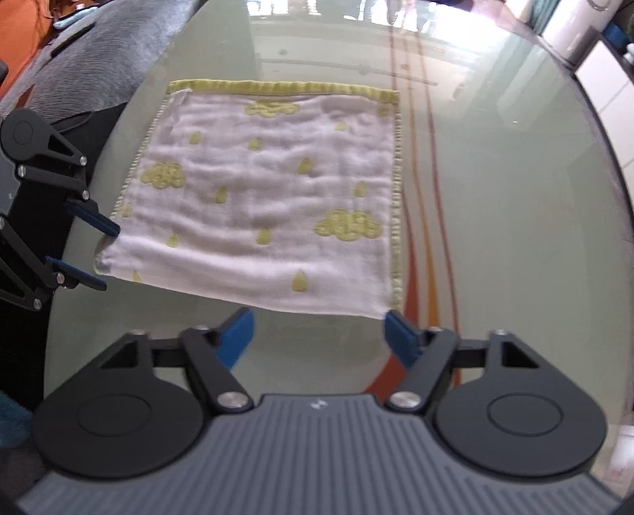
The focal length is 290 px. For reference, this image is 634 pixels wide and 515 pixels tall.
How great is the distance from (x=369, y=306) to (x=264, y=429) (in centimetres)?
14.6

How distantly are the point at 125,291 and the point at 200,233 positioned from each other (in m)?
0.076

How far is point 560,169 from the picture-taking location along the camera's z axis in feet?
0.817

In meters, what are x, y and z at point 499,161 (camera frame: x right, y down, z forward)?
(0.170, -0.088, 0.240)

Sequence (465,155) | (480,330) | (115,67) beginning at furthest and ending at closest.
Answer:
(115,67) → (465,155) → (480,330)

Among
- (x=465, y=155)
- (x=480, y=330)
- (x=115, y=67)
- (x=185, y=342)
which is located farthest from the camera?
(x=115, y=67)

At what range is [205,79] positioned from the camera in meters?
0.247

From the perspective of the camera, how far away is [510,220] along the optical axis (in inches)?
8.70

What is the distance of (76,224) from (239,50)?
10.03 inches

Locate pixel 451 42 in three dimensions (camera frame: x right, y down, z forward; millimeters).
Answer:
(178, -294, 306)

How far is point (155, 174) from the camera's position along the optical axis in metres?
0.214

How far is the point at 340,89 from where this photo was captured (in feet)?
0.818

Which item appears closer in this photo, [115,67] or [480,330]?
[480,330]

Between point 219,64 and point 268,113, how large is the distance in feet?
0.359

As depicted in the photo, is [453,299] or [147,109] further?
[147,109]

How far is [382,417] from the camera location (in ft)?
0.172

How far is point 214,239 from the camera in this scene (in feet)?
0.651

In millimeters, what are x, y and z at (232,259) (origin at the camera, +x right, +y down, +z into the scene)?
(-63, 5, 194)

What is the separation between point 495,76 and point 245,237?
14.64 inches

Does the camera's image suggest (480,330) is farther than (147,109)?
No

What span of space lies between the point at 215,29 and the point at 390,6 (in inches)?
10.50

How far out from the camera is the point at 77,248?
0.196m

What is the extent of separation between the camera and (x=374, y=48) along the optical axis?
0.282m
